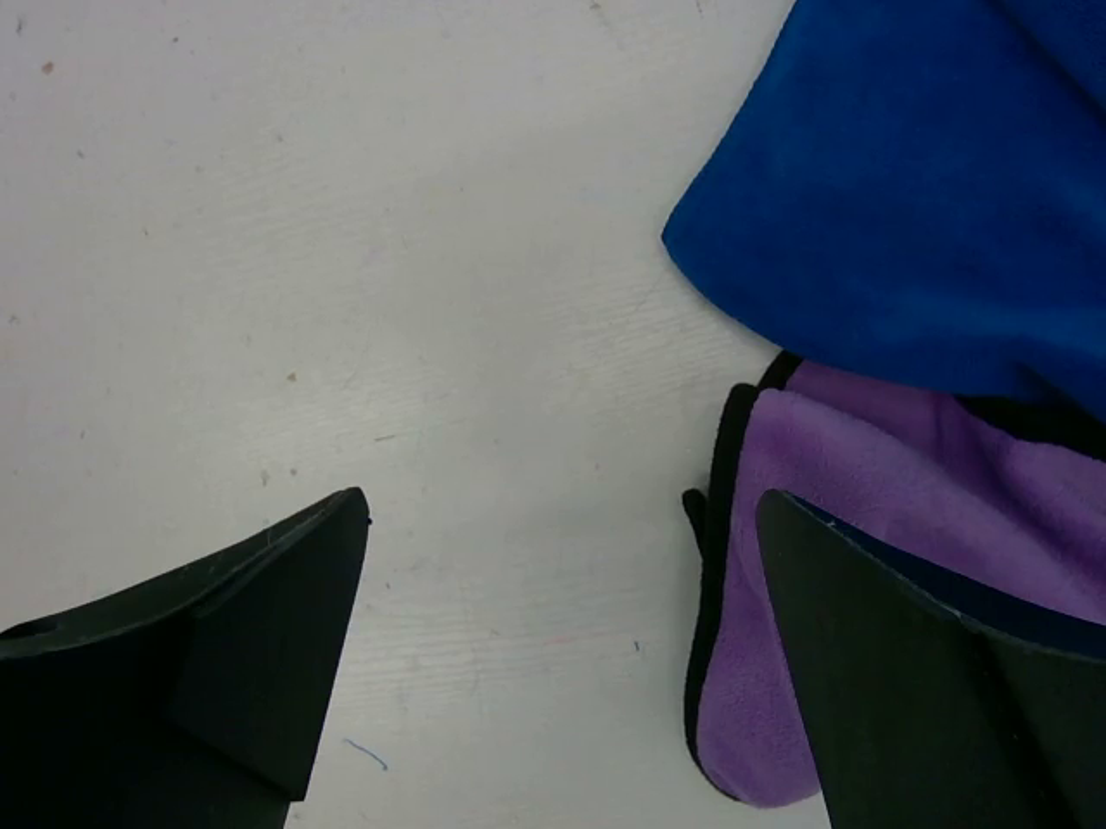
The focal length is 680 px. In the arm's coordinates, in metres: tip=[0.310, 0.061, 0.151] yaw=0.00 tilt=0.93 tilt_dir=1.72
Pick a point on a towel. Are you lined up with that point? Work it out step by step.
Towel: at (999, 508)
Going straight down, the gripper lands at: (628, 481)
Gap right in the picture ≈ 0.131 m
Gap up in the picture ≈ -0.007 m
Picture right, in the arm's axes = (cos(yaw), sin(yaw)) = (cos(0.00), sin(0.00)) = (1.000, 0.000)
Picture up, in the arm's axes = (-sin(yaw), cos(yaw)) = (0.000, 1.000)
Move = gap right · picture right + gap up · picture up = 0.131 · (1.000, 0.000) + (-0.007) · (0.000, 1.000) = (0.131, -0.007) m
New position = tip + move = (0.310, 0.061) + (0.131, -0.007) = (0.441, 0.054) m
Length of the move = √(0.131² + (-0.007)²) = 0.131 m
Lined up (within 0.02 m)? 0.131 ≥ 0.02, so no
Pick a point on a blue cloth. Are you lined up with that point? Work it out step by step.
Blue cloth: at (892, 215)
Going straight down, the gripper lands at: (628, 481)
Gap right in the picture ≈ 0.097 m
Gap up in the picture ≈ 0.096 m
Picture right, in the arm's axes = (cos(yaw), sin(yaw)) = (cos(0.00), sin(0.00)) = (1.000, 0.000)
Picture up, in the arm's axes = (-sin(yaw), cos(yaw)) = (0.000, 1.000)
Move = gap right · picture right + gap up · picture up = 0.097 · (1.000, 0.000) + 0.096 · (0.000, 1.000) = (0.097, 0.096) m
New position = tip + move = (0.310, 0.061) + (0.097, 0.096) = (0.407, 0.157) m
Length of the move = √(0.097² + 0.096²) = 0.136 m
Lined up (within 0.02 m)? 0.136 ≥ 0.02, so no
